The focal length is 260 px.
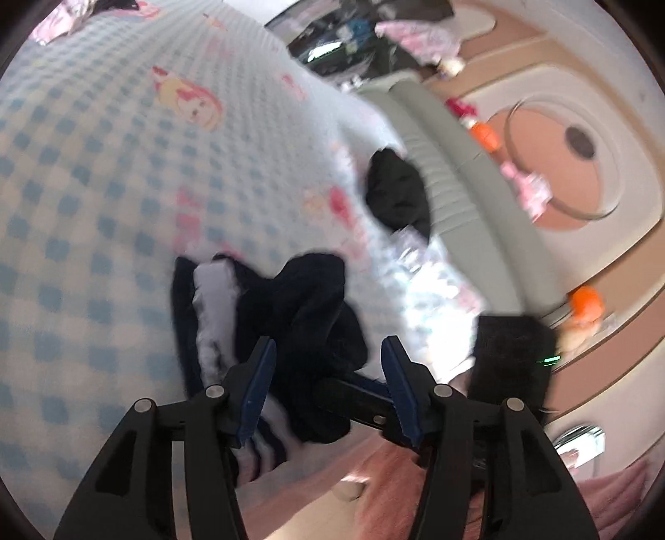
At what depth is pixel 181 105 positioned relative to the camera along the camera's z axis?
21.1 centimetres

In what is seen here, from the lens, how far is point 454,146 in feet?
3.214

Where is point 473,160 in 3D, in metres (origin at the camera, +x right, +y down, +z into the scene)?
(0.663, -0.523, 0.932)

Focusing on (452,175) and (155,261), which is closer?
(155,261)

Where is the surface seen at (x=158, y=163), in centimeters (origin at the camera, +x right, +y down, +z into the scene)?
(-13.6, -9.1, 15.9)

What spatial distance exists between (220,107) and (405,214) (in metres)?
0.481

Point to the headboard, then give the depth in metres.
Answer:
[466,186], 0.952 metres

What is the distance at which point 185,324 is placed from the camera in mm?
131

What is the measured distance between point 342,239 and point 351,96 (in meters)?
0.975

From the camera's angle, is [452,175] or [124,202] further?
[452,175]

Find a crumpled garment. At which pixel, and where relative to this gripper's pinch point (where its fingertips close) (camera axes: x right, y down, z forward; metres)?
(291, 316), offset (-0.021, -0.010, 0.024)

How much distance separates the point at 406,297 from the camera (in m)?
0.501

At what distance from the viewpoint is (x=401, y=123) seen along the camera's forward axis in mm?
1081

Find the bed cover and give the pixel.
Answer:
(104, 199)

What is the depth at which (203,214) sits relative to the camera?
18.4 centimetres

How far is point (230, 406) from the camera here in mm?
70

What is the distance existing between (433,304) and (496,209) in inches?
26.83

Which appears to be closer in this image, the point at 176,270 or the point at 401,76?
the point at 176,270

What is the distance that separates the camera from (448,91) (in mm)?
1150

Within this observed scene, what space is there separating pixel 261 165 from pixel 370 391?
0.948ft
